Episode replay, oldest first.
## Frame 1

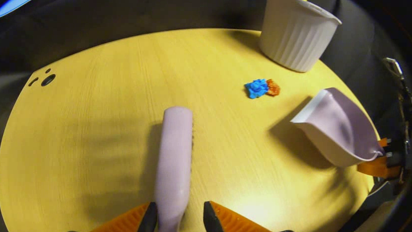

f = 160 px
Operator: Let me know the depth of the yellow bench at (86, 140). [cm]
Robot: 18.0 centimetres.
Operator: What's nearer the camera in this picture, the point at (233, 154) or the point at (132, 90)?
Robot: The point at (233, 154).
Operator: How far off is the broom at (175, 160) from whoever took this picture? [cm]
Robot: 13.4 centimetres.
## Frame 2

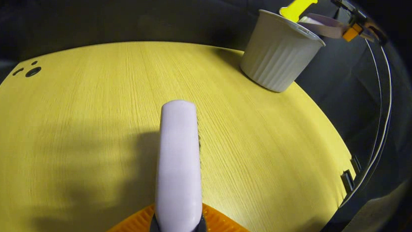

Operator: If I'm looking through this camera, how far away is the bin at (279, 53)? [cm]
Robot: 34.6 centimetres.
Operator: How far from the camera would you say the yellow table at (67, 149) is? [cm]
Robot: 15.2 centimetres.
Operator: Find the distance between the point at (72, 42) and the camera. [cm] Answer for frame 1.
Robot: 28.2 centimetres.
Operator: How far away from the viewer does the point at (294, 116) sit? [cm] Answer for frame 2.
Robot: 40.2 centimetres.
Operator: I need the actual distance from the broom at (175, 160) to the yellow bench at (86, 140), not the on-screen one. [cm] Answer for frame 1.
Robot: 15.2 centimetres.
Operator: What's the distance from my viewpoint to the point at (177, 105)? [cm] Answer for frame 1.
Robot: 23.5 centimetres.
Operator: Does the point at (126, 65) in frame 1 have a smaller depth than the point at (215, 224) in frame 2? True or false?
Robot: False.
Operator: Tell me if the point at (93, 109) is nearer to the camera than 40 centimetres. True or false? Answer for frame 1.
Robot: True.
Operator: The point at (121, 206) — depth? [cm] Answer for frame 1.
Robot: 13.6 centimetres.
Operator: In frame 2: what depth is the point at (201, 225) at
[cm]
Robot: 9.1 centimetres.
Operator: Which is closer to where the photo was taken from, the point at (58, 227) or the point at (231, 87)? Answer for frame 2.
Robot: The point at (58, 227).
